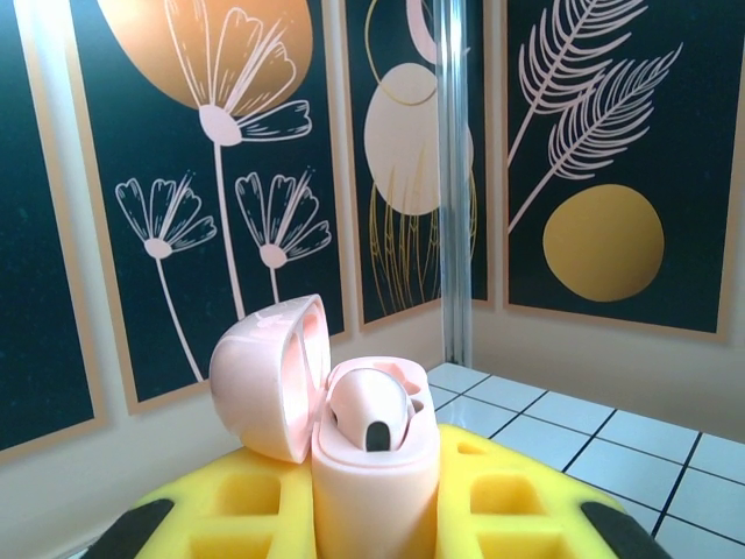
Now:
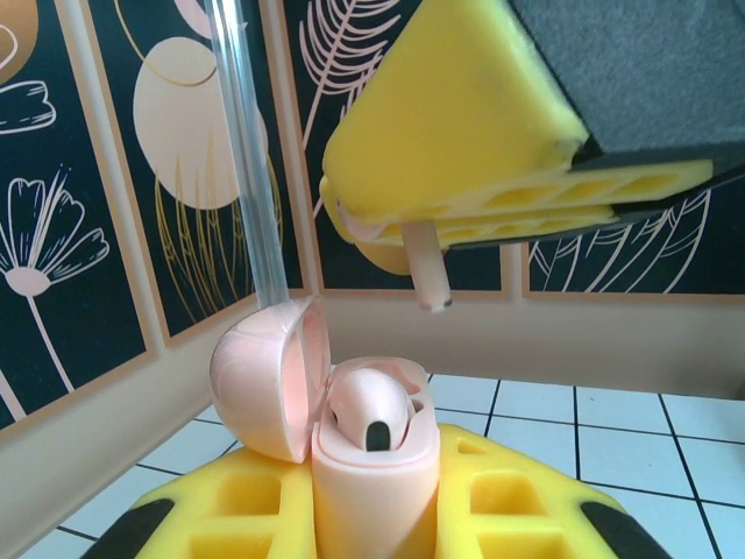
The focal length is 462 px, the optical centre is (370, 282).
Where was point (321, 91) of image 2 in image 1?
[534, 110]
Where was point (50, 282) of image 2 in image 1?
[287, 259]
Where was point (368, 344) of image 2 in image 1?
[546, 366]
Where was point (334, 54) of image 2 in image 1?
[552, 74]
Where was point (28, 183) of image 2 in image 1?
[285, 179]
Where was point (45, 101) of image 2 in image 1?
[306, 116]
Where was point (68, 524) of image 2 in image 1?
hidden
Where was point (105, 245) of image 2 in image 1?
[328, 235]
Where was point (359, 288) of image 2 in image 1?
[544, 308]
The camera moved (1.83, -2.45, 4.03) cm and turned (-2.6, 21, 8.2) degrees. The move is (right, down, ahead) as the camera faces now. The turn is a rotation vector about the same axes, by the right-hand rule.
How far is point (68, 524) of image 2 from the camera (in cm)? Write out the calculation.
Match in image 1: hidden, so can't triangulate
Depth ≈ 47.3 cm
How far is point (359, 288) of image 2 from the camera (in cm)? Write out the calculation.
Match in image 1: (544, 308)
Lens distortion: small
Without the rotation = (544, 308) rotated by (2.6, -21, -8.2) degrees = (368, 274)
Parallax in y = 274 - 288 = -14 px
Pixels from centre = 274 - 282 = -8 px
Depth = (focal length * move down - pixels from centre * move ahead) / parallax = (462 * (-2.45) - (-8) * 4.03) / (-14) = (-1131.9 - (-32.24)) / (-14) = -1099.66 / (-14) = 78.5 cm
